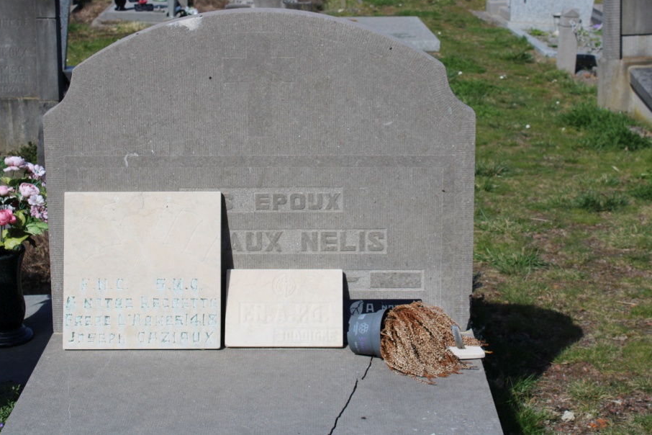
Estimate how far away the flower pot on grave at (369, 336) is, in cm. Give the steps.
Edge pixels: (380, 309), (380, 357)
Actual size ≈ 19.9 cm
Size in the image = 357 − 309 = 48 px
Focal length ≈ 850 px
Distance = focal length × actual size ÷ size in the image = 850 × 19.9 ÷ 48 = 352.4 cm
